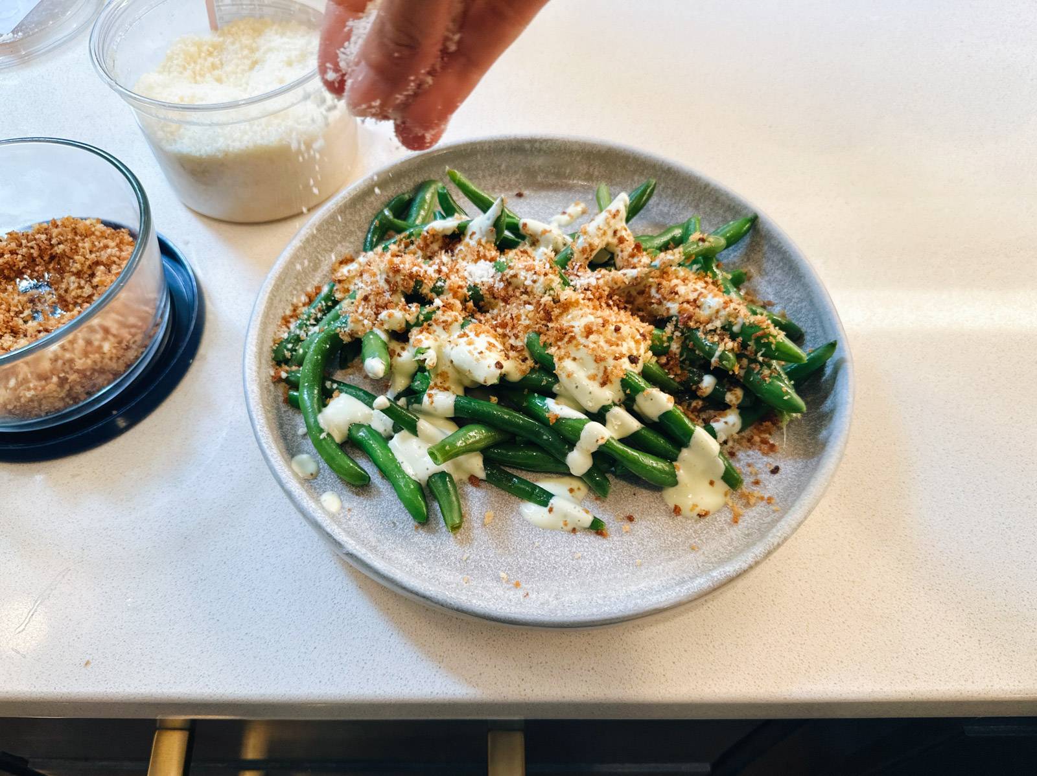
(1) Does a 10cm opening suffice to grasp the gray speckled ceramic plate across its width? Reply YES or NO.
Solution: NO
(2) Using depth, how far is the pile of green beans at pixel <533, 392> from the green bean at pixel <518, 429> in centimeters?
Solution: about 1.9cm
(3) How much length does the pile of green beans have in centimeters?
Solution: about 24.4cm
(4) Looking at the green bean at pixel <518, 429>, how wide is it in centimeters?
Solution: about 0.9cm
